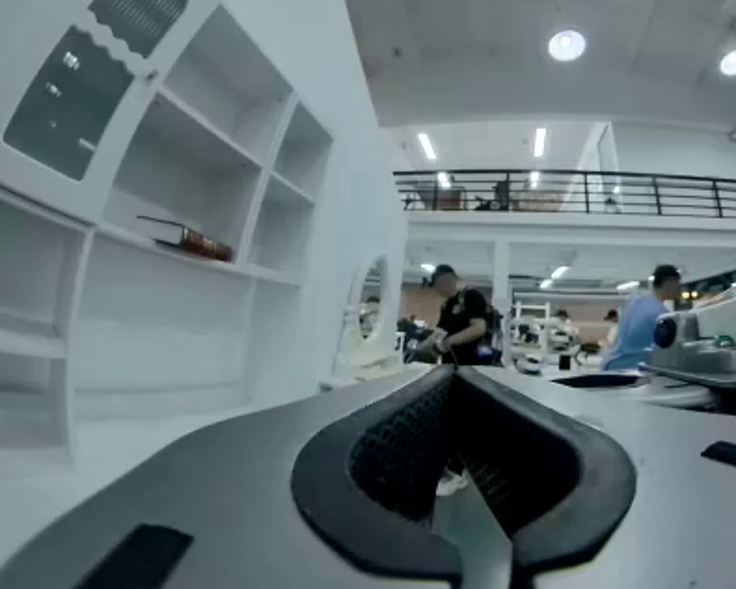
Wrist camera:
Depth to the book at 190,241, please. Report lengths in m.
0.637m
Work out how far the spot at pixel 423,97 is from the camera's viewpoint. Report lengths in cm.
407.0cm
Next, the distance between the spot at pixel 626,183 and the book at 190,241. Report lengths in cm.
519.2cm
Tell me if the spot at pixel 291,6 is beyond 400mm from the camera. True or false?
True
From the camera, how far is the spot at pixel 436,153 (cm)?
525.8cm
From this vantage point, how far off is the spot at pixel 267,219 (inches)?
47.0in
